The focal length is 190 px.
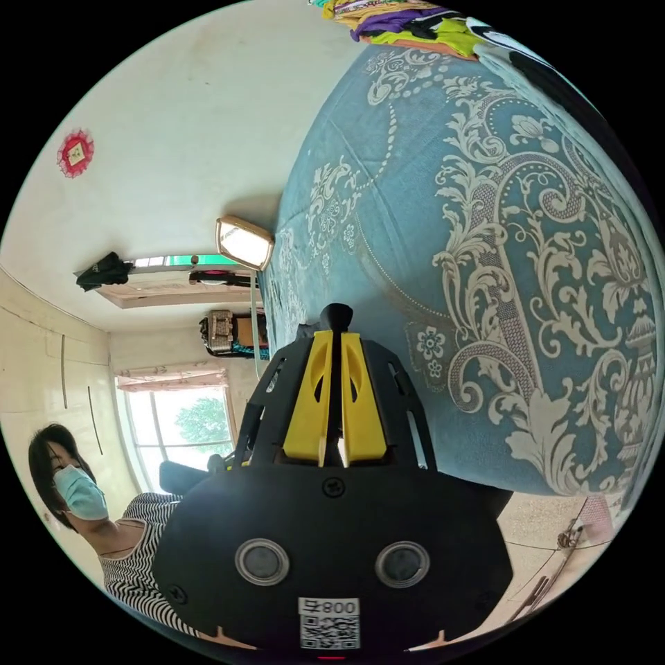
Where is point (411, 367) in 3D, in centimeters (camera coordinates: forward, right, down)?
(27.9, 11.4, 4.4)

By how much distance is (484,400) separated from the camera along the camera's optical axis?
0.175m

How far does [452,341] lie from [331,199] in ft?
1.634

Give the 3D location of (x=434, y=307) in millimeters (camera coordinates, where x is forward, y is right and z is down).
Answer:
(238, 133, -41)

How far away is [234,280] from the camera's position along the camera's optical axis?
1539 mm

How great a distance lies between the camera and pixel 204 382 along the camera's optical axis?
3.090 meters

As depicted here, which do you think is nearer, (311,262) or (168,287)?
(311,262)

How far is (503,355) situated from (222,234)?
1.508 meters

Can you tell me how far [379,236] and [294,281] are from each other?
21.82 inches

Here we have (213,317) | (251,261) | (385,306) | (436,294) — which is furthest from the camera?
(213,317)

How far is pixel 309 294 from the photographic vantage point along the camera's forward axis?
64.5 cm

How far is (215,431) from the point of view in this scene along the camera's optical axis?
3.160m

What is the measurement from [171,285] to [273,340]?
5.049 ft

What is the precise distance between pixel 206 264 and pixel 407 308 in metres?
1.737

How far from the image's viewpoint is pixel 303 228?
0.668 m

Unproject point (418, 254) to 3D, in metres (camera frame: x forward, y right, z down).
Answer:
(0.254, 0.120, -0.122)

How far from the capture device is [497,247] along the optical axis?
0.150 metres

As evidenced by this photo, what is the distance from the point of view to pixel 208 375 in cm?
316.0

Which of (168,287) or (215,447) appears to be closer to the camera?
(168,287)

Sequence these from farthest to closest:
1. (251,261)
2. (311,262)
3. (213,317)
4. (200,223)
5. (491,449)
(213,317)
(251,261)
(200,223)
(311,262)
(491,449)

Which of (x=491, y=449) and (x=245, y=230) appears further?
(x=245, y=230)

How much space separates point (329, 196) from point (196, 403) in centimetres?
410.3

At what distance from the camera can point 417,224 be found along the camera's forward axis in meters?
0.245
